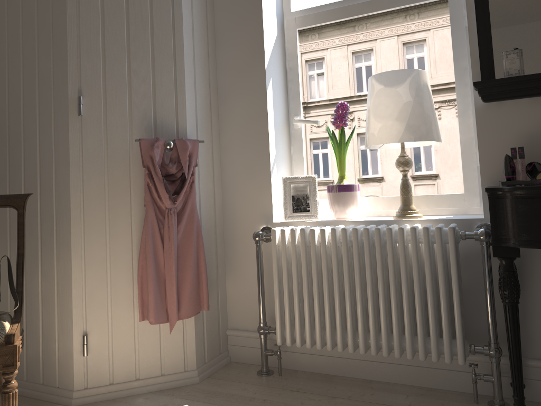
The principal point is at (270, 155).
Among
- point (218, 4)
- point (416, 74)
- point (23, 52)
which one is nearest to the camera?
point (416, 74)

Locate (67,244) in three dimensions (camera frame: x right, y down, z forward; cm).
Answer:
(-88, 38, 201)

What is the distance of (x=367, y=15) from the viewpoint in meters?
2.40

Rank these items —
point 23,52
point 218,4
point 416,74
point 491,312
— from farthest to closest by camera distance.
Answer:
point 218,4, point 23,52, point 416,74, point 491,312

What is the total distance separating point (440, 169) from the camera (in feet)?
7.25

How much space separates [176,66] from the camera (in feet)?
7.28

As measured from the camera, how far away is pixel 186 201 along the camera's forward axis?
85.4 inches

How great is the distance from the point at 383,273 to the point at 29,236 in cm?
158

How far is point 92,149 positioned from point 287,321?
1.16 metres

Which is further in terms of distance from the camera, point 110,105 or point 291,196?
point 291,196

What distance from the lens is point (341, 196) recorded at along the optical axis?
2187mm

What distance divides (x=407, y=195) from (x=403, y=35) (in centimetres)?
81

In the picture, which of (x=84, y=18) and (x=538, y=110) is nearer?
(x=538, y=110)

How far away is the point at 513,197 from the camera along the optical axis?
150 cm

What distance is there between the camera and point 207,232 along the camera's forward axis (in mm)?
2292

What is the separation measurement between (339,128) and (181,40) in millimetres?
874

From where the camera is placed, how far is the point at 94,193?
2.05 m

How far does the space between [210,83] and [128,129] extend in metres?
0.52

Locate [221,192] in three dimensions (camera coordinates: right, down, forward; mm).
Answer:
(-255, 189, 2436)

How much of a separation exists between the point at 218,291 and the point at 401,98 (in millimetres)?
1293

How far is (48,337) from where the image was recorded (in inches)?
80.4

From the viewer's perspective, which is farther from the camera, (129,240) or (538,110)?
(129,240)

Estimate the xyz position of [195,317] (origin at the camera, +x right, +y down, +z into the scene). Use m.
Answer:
(-0.35, 0.75, 2.15)
